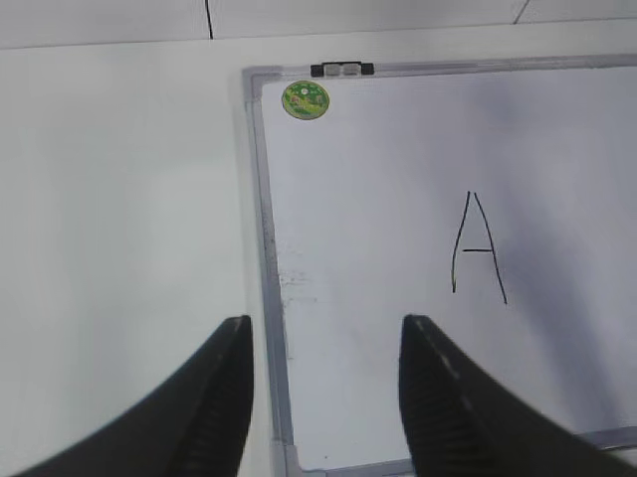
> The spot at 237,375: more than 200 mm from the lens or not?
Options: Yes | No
No
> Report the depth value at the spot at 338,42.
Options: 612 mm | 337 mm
612 mm
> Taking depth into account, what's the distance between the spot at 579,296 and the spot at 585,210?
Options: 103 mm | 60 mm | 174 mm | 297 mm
103 mm
